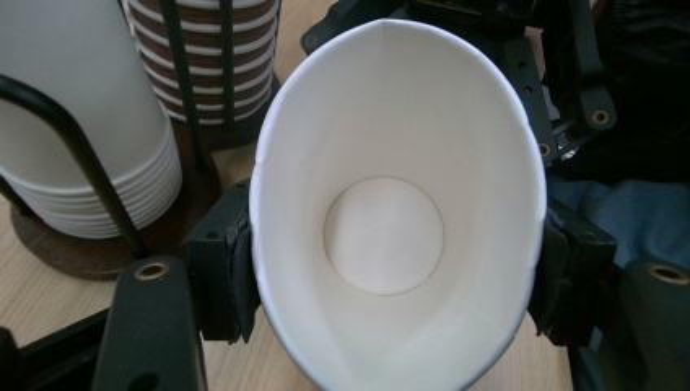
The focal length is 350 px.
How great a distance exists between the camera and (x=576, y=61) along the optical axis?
5.38 inches

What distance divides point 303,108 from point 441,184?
0.193 feet

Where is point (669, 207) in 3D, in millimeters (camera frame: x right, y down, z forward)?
(259, 10, 279)

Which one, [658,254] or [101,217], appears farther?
[658,254]

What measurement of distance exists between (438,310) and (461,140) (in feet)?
0.15

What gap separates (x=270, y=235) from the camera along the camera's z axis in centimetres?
8.5

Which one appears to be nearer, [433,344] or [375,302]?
[433,344]

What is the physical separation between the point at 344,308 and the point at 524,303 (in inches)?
2.01

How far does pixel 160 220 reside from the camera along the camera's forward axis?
20.1 centimetres

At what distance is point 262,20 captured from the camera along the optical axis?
203mm

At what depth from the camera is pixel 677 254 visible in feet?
0.82

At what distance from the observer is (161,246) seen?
194 millimetres

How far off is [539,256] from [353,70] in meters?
0.06

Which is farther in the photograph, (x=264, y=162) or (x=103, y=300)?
(x=103, y=300)

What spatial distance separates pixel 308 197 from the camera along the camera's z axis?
11.1 centimetres

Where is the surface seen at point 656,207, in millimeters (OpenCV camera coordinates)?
(248, 10, 279)

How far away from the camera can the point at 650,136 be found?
0.29 m

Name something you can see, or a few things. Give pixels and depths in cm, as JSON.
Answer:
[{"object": "cup", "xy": [391, 237], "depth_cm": 14.1}]
